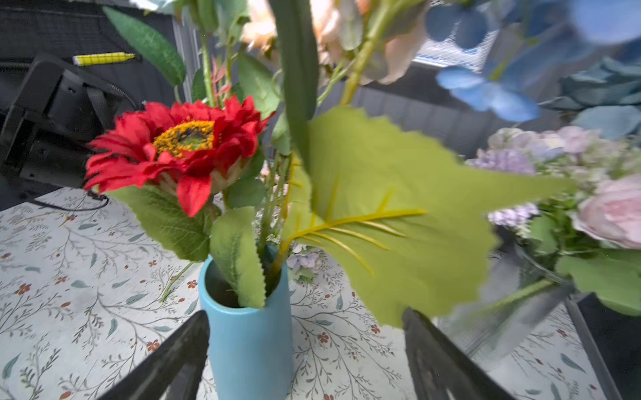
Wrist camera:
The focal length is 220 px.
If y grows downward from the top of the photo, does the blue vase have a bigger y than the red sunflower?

yes

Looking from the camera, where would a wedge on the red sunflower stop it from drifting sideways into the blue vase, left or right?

right

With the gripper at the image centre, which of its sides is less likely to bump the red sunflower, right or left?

right

